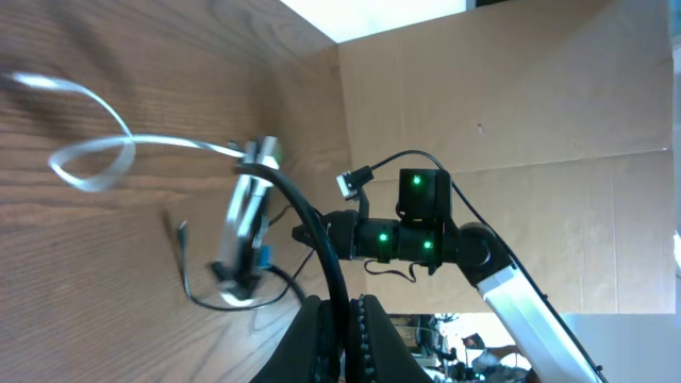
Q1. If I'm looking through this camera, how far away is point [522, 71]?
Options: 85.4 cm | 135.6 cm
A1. 85.4 cm

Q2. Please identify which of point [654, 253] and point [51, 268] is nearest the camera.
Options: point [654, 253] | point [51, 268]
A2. point [51, 268]

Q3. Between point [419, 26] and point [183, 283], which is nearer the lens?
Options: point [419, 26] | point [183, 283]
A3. point [183, 283]

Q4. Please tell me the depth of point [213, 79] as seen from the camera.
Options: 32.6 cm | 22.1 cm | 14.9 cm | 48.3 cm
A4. 48.3 cm

